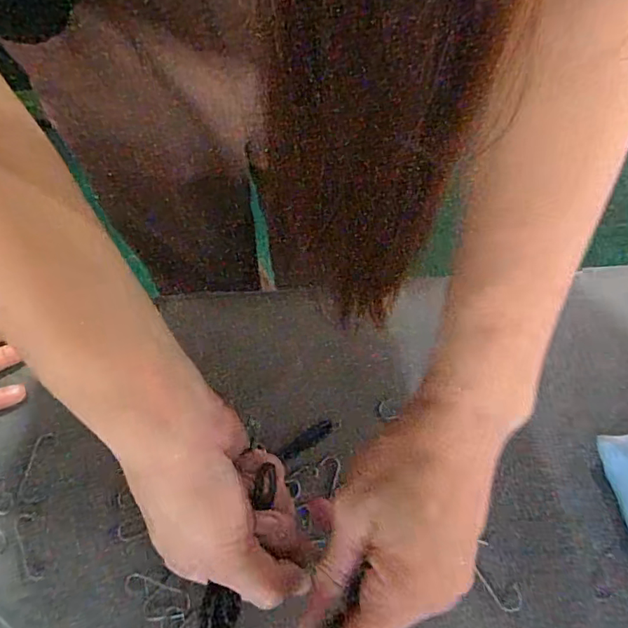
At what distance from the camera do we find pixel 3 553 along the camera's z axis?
33.5cm

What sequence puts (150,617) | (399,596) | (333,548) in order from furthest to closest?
(150,617) > (333,548) > (399,596)

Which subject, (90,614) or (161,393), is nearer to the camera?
(161,393)

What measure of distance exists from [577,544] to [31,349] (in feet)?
1.08

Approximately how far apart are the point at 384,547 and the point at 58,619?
23.5cm

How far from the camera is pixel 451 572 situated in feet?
0.69

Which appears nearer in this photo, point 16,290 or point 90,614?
point 16,290

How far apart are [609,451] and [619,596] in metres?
0.08

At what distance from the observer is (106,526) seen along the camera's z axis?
33.8 cm

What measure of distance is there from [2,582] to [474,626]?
0.29 m

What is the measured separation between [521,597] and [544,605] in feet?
0.04

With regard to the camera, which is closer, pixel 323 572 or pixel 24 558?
pixel 323 572

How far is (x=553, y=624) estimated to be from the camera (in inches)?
12.26

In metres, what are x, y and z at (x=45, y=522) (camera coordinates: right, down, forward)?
(-0.178, 0.138, 0.342)

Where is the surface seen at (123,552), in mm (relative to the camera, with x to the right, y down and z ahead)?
(-122, 153, 331)

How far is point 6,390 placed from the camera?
0.37 meters

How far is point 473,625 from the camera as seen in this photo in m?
0.31

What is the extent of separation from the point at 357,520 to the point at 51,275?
164mm

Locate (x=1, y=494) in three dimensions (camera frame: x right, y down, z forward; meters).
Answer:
(-0.213, 0.123, 0.350)

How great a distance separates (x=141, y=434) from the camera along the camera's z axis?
214mm

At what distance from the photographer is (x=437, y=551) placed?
0.679 feet

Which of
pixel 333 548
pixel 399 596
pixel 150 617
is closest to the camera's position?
pixel 399 596

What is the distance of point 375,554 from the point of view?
0.694ft
